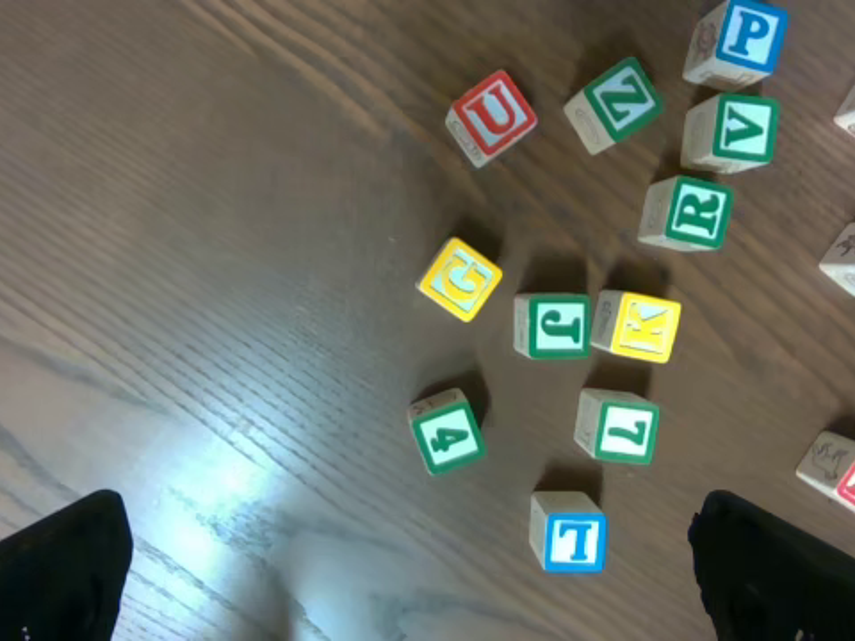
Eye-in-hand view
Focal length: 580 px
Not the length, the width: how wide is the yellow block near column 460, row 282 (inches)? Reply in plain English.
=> The true width of the yellow block near column 460, row 282 is 1.2 inches.
